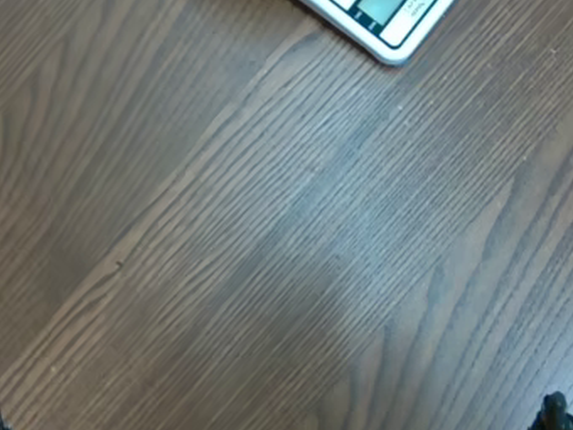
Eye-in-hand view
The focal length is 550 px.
Work out how far point 154,155 is from the camera's viewpoint. (Unit: centimetres) Just the number. 35.2
Estimate the true distance between point 154,155 and point 267,169. (Unit: centimetres) Just the number. 7.4
Give the depth of point 267,169 relative to the camera. (Unit: centimetres) Just the number. 34.6
Given 82 centimeters, is point 44,34 nearer the camera than that? Answer yes or no. yes
Quick one: depth of point 272,48, in centimetres? Just the number. 35.5
